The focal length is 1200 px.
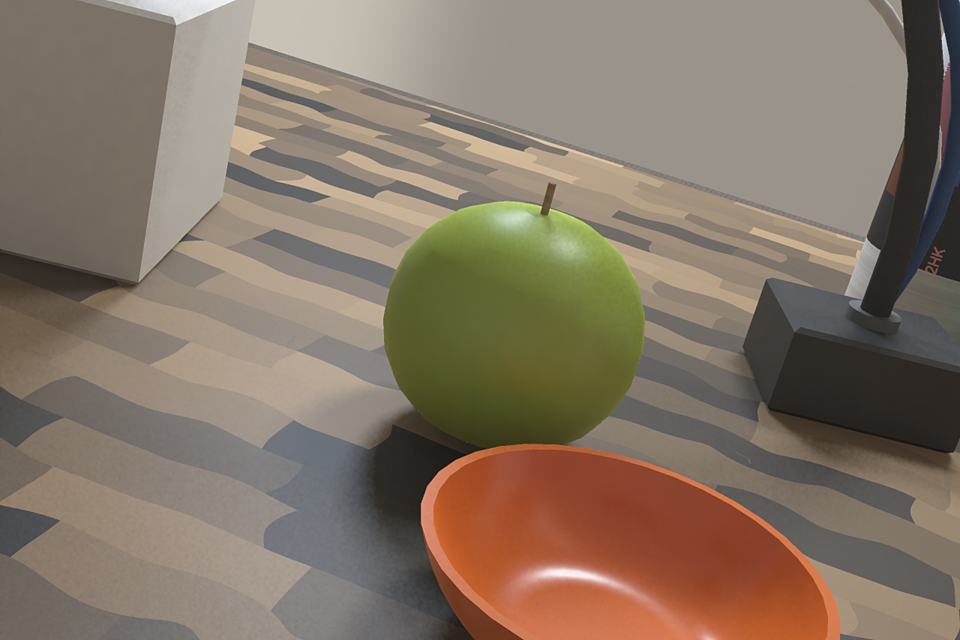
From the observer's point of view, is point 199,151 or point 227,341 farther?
point 199,151

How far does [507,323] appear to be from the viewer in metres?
0.344

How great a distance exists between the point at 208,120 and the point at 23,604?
0.266 metres

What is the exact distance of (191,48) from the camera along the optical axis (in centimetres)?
43.3

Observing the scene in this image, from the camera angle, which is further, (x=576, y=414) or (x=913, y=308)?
(x=913, y=308)

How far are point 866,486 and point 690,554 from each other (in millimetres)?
133

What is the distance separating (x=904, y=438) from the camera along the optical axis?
47.7cm

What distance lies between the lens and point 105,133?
0.420m

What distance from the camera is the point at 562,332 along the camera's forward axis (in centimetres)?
34.6

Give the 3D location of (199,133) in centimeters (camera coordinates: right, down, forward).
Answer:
(-11.2, -7.5, 47.8)

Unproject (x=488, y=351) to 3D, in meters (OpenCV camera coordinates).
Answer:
(0.002, 0.009, 0.346)

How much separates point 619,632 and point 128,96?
24.8 centimetres

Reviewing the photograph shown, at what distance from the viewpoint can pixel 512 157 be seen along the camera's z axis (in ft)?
2.545

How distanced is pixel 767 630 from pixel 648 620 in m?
0.030

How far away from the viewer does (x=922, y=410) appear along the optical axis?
0.472m

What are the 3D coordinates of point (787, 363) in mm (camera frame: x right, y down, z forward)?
(120, 17, 468)

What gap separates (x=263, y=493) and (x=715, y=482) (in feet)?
0.520

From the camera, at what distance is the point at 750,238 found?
72.9 centimetres

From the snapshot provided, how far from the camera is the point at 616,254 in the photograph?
0.374 m

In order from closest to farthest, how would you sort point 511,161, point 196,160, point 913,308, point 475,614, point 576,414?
point 475,614 → point 576,414 → point 196,160 → point 913,308 → point 511,161

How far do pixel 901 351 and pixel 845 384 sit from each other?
25 mm

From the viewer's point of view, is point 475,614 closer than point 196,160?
Yes

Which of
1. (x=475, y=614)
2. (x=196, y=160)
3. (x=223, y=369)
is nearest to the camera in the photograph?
(x=475, y=614)
